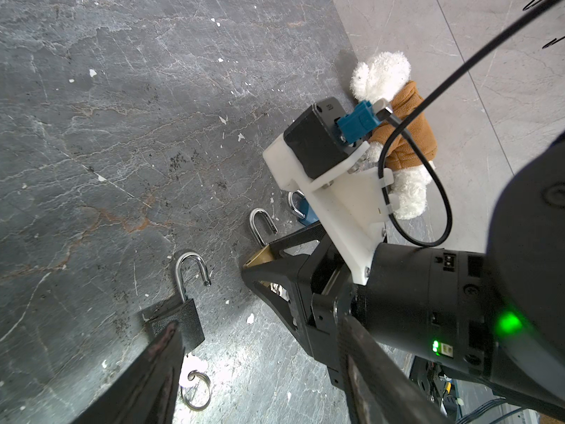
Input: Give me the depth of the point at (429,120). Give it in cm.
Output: That's 61.9 cm.
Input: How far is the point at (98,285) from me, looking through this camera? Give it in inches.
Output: The point at (98,285) sits about 5.4 in away.
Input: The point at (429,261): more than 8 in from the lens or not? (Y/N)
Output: N
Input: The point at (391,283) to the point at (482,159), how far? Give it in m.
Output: Roughly 0.617 m in a straight line.
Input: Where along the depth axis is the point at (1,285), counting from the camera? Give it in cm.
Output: Maybe 10.9 cm.
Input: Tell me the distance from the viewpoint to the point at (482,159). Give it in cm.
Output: Maybe 58.3 cm.
